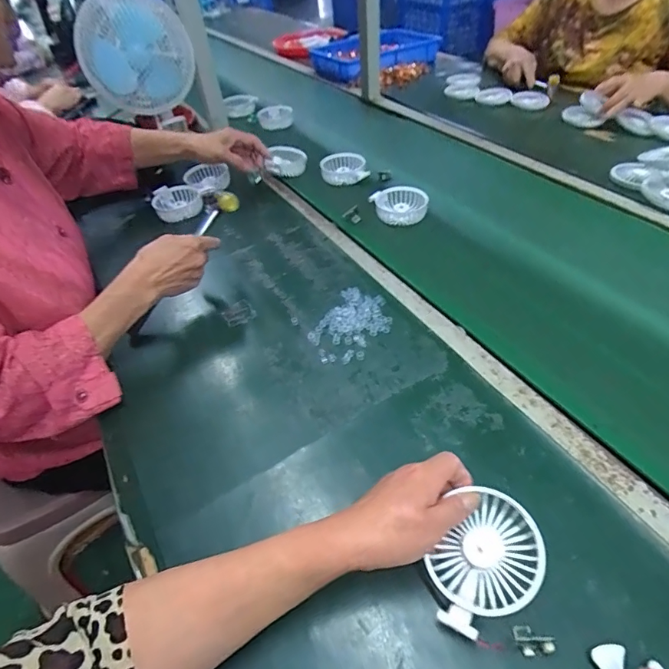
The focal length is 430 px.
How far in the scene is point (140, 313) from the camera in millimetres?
545

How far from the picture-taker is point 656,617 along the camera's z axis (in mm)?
337

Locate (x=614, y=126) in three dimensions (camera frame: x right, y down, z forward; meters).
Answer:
(0.589, -0.439, 0.916)

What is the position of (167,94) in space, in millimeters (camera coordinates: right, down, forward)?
(-348, -501, 907)

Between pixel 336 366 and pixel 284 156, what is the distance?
1.772 ft

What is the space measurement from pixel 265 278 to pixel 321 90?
759 millimetres

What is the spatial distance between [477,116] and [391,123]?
224 millimetres

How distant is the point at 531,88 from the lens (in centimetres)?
106.6

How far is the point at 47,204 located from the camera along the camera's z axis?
0.604m

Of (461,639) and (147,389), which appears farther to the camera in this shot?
(147,389)

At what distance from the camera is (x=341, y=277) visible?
658 millimetres

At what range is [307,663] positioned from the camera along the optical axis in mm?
343

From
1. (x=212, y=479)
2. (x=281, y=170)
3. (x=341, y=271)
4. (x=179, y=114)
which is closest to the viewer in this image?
(x=212, y=479)

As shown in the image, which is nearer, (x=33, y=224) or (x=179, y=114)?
(x=33, y=224)

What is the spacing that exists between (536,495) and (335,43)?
145.8 centimetres

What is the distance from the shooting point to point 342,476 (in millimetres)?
444

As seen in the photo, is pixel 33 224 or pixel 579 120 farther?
pixel 579 120

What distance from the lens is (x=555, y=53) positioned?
1107 millimetres

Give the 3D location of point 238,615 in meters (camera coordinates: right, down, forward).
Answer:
(-0.071, 0.210, 0.324)

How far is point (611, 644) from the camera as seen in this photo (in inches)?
12.95

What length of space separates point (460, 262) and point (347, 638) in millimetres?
550

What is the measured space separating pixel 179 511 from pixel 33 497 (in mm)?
404

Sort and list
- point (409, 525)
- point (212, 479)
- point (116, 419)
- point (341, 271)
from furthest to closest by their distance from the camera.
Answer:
1. point (341, 271)
2. point (116, 419)
3. point (212, 479)
4. point (409, 525)
